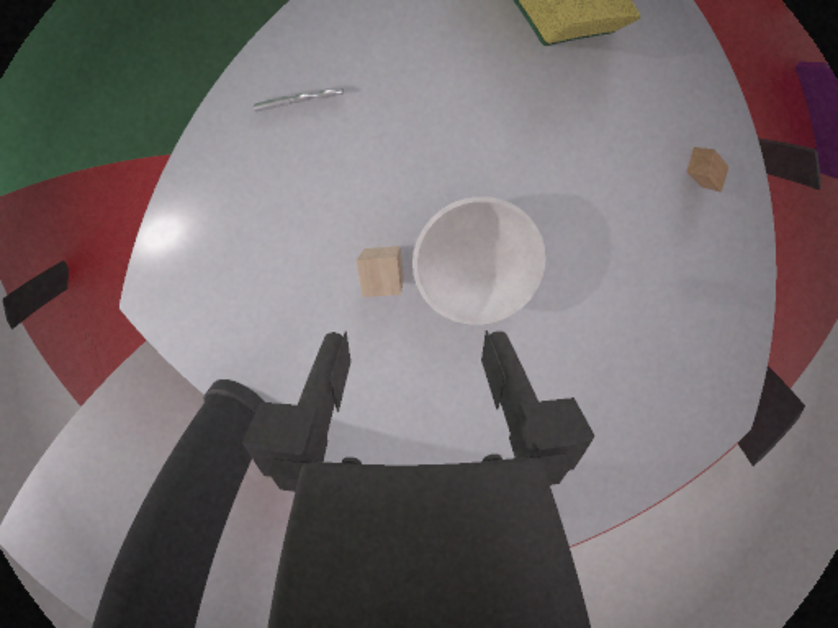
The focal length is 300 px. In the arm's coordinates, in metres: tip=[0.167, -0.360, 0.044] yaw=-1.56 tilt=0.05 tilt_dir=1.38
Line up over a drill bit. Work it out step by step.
Drill bit: pixel (295, 98)
Going straight down, the gripper lands at: (419, 285)
Offset right in the image ≈ -0.084 m
Offset up in the image ≈ 0.130 m
Image right, in the arm's axes = (cos(yaw), sin(yaw)) = (cos(-1.56), sin(-1.56)) = (0.011, -1.000)
Image up, in the arm's axes = (-sin(yaw), cos(yaw)) = (1.000, 0.011)
Move = offset right × image right + offset up × image up = -0.084 × (0.011, -1.000) + 0.130 × (1.000, 0.011) = (0.129, 0.085) m
Goal = tip + move = (0.167, -0.360) + (0.129, 0.085) = (0.296, -0.275) m
Distance to move = √(0.129² + 0.085²) = 0.154 m
Lined up before the move (within 0.02 m)? 0.154 ≥ 0.02, so no
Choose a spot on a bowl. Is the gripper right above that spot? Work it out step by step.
Bowl: pixel (478, 260)
Going straight down, the gripper lands at: (419, 285)
Offset right in the image ≈ 0.042 m
Offset up in the image ≈ 0.011 m
Image right, in the arm's axes = (cos(yaw), sin(yaw)) = (cos(-1.56), sin(-1.56)) = (0.011, -1.000)
Image up, in the arm's axes = (-sin(yaw), cos(yaw)) = (1.000, 0.011)
Move = offset right × image right + offset up × image up = 0.042 × (0.011, -1.000) + 0.011 × (1.000, 0.011) = (0.011, -0.042) m
Goal = tip + move = (0.167, -0.360) + (0.011, -0.042) = (0.178, -0.402) m
Distance to move = √(0.011² + (-0.042)²) = 0.043 m
Lined up (within 0.02 m)? 0.043 ≥ 0.02, so no
